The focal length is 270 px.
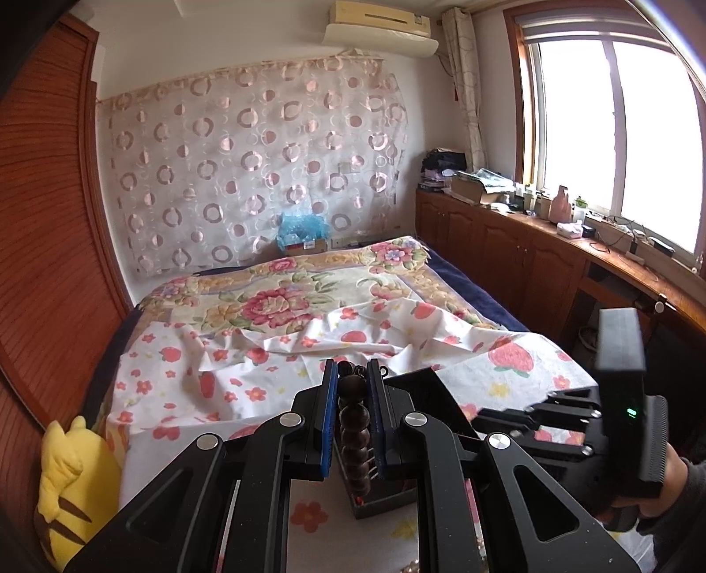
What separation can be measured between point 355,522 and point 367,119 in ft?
7.07

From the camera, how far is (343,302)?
104.8 centimetres

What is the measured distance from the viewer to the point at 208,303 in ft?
3.44

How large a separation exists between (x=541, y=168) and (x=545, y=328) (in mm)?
1178

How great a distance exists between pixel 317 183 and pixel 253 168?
0.49m

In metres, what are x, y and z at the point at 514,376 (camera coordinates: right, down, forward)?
(0.236, 0.112, 0.335)

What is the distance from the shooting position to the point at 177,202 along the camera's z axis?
1534mm

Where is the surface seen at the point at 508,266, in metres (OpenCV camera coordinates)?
(0.920, -0.197, 1.414)

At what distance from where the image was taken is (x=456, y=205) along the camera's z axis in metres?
1.72

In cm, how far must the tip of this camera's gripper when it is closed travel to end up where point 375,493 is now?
17.9

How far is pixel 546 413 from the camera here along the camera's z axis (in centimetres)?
16.6

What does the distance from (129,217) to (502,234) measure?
2518 millimetres

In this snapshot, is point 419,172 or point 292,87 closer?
point 292,87

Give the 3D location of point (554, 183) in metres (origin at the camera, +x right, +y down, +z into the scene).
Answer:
(1.438, -0.829, 1.401)

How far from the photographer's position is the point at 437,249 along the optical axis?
6.768 feet

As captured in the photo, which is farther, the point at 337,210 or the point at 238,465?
the point at 337,210

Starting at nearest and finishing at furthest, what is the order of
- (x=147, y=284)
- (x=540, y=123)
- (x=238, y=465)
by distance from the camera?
1. (x=238, y=465)
2. (x=540, y=123)
3. (x=147, y=284)

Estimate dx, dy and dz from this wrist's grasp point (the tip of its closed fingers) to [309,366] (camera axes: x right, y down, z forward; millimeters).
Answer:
(-120, 149, 601)

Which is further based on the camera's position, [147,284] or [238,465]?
[147,284]

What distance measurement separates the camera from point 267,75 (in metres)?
1.32

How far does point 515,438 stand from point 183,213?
6.826ft

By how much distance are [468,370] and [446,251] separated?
5.768 ft

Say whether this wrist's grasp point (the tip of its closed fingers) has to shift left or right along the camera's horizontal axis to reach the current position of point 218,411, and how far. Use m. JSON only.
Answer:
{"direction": "left", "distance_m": 0.326}

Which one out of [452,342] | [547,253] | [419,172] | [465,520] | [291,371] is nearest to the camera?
[465,520]

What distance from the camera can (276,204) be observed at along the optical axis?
1.84 m

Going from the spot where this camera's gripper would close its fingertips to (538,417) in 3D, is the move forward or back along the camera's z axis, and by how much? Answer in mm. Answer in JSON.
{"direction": "forward", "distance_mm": 40}

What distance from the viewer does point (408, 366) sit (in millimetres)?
696
